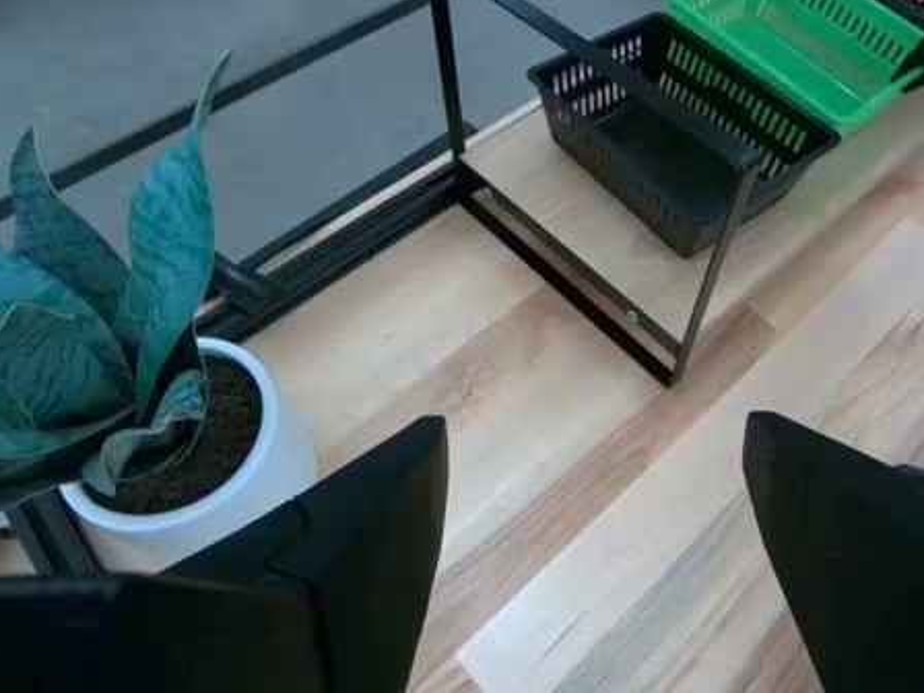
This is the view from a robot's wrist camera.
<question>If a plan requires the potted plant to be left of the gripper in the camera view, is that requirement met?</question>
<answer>yes</answer>
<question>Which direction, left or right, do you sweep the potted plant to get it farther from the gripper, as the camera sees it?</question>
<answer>left</answer>
